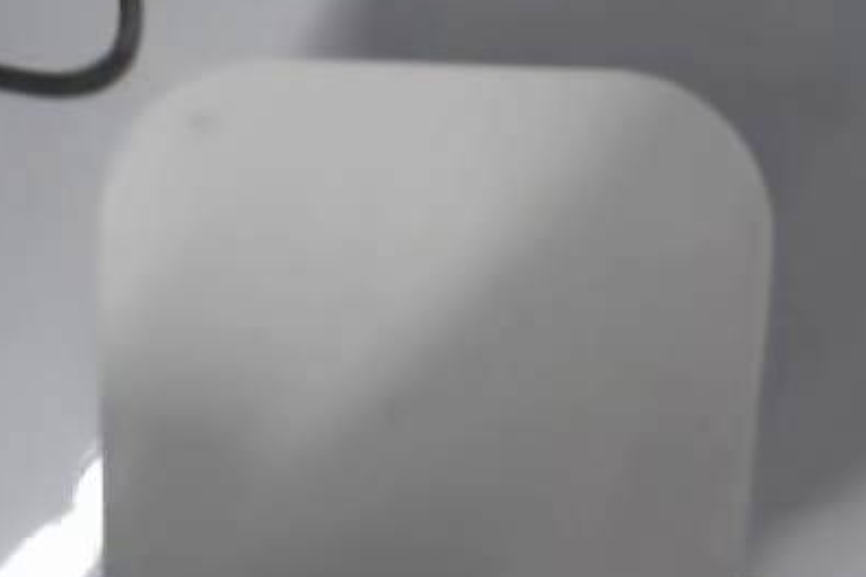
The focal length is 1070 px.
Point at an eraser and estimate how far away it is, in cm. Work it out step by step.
Pixel: (435, 380)
Edge pixels: (104, 527), (744, 527)
Size in pixels = 744 - 104 = 640 px
Actual size ≈ 6.1 cm
Distance from the camera = focal length · actual size / size in pixels = 1070 · 6.1 / 640 = 10.2 cm
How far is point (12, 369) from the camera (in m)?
0.15
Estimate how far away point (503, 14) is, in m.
0.15
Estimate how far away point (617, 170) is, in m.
0.10
